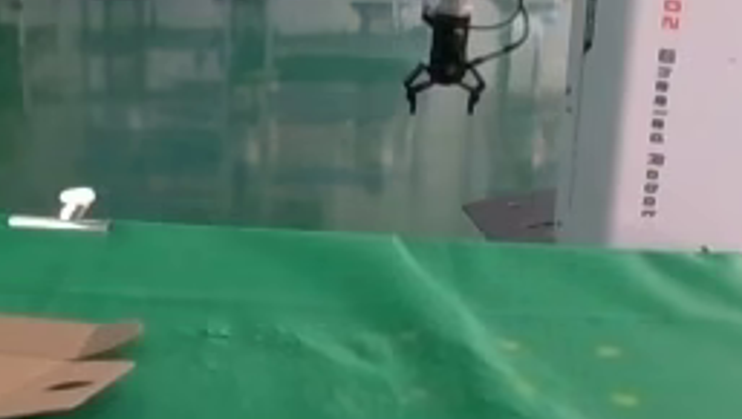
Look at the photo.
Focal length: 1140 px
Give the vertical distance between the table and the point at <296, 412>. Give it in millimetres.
Its height is 0 mm.
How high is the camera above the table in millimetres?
The camera is at 312 mm.
